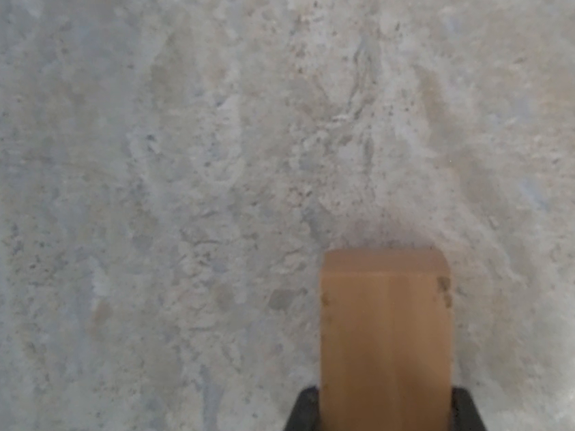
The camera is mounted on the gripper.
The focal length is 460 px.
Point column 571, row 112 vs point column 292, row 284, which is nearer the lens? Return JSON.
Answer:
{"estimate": "point column 571, row 112"}
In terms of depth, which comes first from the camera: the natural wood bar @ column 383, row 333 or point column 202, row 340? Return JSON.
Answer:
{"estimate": "natural wood bar @ column 383, row 333"}
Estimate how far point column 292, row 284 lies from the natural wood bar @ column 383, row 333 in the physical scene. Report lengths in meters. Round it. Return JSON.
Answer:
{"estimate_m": 0.03}
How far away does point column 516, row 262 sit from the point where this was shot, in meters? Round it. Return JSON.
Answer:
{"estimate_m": 0.09}
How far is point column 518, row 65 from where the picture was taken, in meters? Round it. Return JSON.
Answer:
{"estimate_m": 0.08}
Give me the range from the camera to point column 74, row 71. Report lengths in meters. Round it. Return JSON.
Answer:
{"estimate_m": 0.11}
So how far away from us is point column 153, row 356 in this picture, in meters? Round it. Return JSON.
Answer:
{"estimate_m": 0.13}
